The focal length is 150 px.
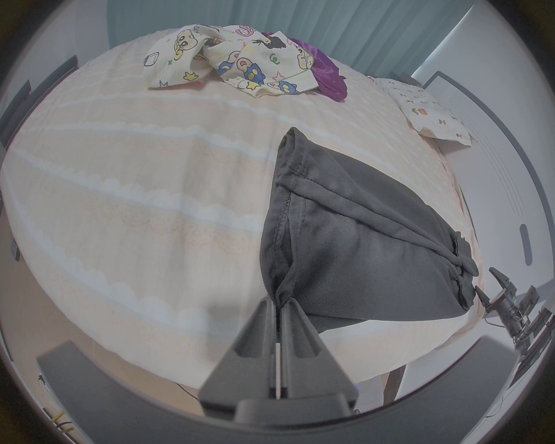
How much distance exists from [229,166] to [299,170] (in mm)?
65

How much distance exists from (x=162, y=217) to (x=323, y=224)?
13.3 cm

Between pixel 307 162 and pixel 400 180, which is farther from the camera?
pixel 400 180

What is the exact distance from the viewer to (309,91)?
24.1 centimetres

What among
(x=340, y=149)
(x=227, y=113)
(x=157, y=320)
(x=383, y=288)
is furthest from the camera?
(x=340, y=149)

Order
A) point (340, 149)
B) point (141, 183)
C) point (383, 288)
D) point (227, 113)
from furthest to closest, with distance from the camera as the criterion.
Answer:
point (340, 149) > point (227, 113) > point (383, 288) > point (141, 183)

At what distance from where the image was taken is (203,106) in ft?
0.48

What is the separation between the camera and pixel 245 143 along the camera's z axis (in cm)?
14.3

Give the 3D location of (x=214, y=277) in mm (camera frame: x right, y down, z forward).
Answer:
(-43, 38, 95)

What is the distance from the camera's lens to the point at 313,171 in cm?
13.6

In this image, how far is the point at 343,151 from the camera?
188 mm

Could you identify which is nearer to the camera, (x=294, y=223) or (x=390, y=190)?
(x=294, y=223)

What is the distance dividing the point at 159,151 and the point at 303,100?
0.778 feet

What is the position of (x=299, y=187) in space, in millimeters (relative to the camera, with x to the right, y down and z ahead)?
(20, -31, 132)

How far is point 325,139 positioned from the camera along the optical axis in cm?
18.5

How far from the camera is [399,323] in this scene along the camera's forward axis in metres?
0.12

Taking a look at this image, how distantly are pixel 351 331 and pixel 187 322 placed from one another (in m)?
0.13

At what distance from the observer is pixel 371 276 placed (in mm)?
128

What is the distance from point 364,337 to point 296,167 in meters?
0.17

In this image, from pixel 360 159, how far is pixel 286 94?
16.5 cm

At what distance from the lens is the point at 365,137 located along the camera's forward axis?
23.0 centimetres

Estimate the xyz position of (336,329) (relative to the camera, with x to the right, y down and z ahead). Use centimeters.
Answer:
(5.0, 9.0, 10.4)

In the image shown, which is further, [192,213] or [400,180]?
[400,180]
